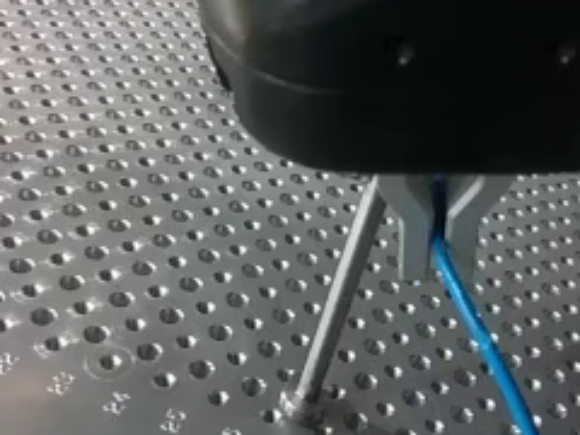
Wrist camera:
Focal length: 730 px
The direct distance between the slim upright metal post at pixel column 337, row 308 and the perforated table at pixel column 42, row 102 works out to 23 cm.
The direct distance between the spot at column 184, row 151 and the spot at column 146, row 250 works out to 8 cm.
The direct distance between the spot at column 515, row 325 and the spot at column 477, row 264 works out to 4 cm.
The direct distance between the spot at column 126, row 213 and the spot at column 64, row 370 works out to 9 cm.
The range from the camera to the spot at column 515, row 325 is 33 cm.
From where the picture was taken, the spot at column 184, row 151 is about 39 cm away.
